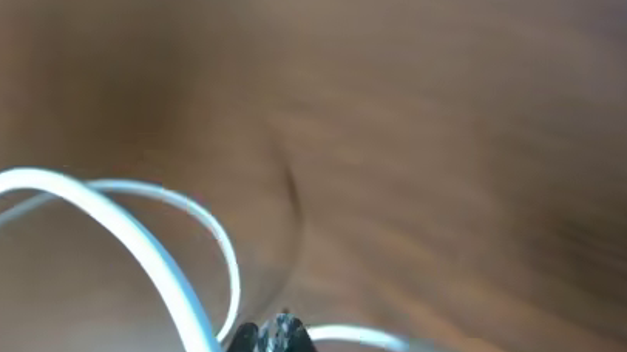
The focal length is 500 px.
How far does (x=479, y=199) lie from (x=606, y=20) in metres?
0.12

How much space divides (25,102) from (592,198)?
34.7 centimetres

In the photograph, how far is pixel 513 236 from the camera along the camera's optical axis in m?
0.26

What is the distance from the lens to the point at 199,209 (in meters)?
0.28

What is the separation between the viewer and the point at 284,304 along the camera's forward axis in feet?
0.86

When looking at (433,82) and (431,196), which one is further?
(433,82)

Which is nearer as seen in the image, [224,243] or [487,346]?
[487,346]

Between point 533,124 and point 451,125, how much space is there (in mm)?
41

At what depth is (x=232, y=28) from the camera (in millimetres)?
323

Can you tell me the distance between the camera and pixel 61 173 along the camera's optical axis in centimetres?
30.4

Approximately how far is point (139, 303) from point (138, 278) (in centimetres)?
1.4

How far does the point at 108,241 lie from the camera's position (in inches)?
11.26

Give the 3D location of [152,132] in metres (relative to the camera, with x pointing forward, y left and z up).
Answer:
(0.306, 0.101, 0.028)

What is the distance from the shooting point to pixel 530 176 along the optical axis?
0.27 meters

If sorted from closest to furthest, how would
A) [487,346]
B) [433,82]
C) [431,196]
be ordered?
[487,346], [431,196], [433,82]

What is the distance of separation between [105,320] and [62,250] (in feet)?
0.17

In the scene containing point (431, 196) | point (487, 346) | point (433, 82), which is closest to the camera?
point (487, 346)

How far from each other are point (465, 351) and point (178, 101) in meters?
0.21

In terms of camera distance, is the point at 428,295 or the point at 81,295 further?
the point at 81,295

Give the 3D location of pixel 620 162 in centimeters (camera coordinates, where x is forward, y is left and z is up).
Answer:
(26.6, -15.1, 0.6)

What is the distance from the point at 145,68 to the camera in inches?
12.69

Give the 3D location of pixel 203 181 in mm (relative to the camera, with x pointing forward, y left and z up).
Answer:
(291, 65, -3)

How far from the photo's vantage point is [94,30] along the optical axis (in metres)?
0.34
